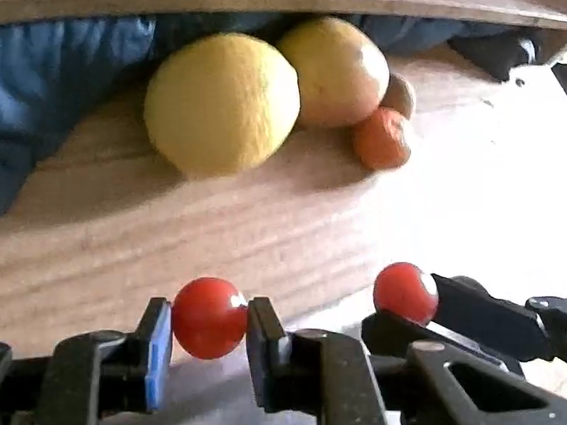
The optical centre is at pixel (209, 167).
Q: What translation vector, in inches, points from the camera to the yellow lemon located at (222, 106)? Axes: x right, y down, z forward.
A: 0.2, -1.1, 7.6
